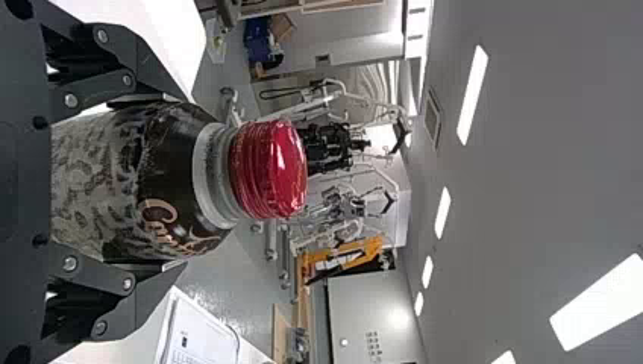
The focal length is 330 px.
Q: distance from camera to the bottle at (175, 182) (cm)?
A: Maybe 12.3 cm.
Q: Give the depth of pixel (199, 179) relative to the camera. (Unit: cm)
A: Estimated at 12.4 cm.
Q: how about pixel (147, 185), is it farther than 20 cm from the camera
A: No
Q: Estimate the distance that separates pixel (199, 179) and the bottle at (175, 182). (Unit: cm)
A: Looks like 0.9 cm.
